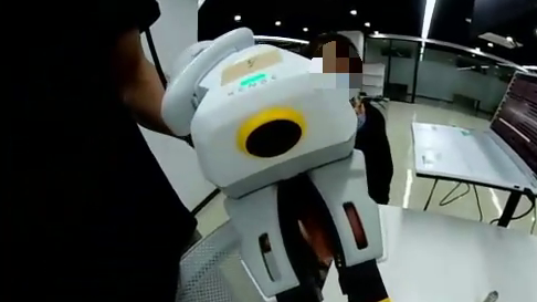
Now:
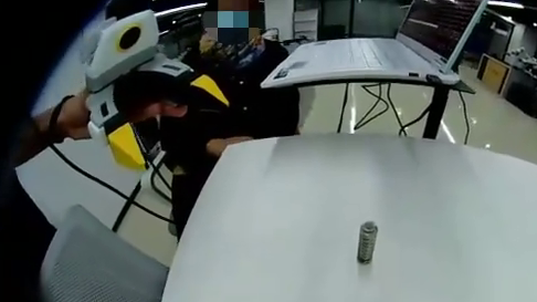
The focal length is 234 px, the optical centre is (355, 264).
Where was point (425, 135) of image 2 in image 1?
[501, 222]
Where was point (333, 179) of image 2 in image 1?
[452, 255]
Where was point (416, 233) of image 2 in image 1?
out of view
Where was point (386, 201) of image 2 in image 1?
[488, 277]
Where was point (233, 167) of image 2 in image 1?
hidden
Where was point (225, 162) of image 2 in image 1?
hidden
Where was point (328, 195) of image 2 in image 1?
[451, 266]
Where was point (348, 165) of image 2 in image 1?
[461, 245]
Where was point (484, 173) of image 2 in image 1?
out of view
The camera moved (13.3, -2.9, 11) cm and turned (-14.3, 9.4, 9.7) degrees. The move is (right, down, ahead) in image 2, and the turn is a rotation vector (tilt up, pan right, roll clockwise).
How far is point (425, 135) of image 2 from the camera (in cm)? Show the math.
In image 1: (501, 222)
Lens distortion: too large to triangulate
Depth by eye ≈ 49.2 cm
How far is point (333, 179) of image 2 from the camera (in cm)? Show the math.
In image 1: (452, 255)
Lens distortion: too large to triangulate
Depth by eye ≈ 31.0 cm
